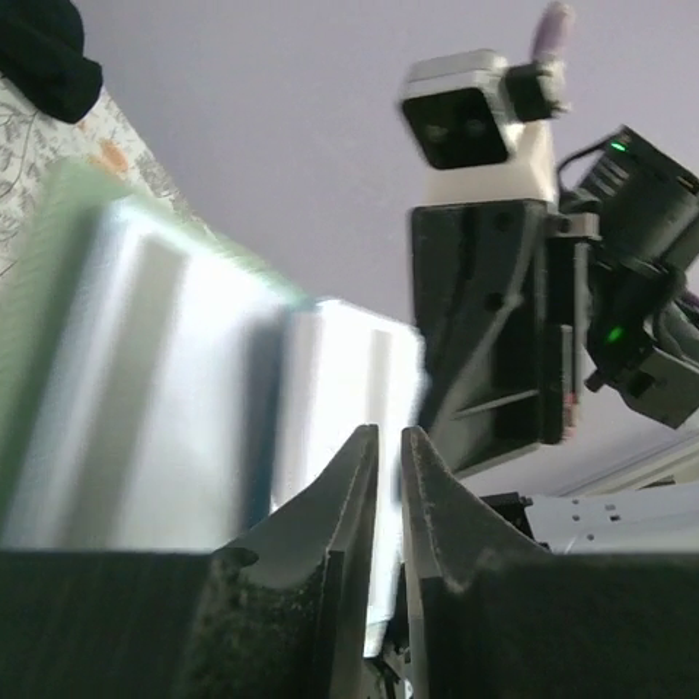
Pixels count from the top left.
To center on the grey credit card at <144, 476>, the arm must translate left.
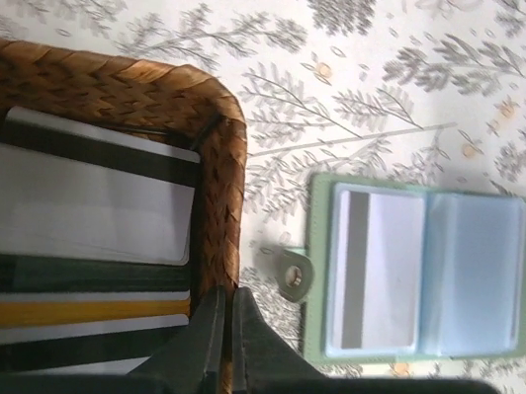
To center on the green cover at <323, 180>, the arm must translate right.
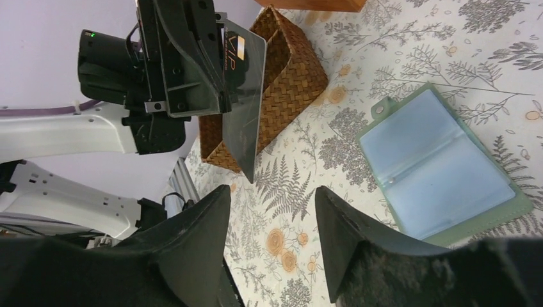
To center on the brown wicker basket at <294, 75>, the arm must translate right.
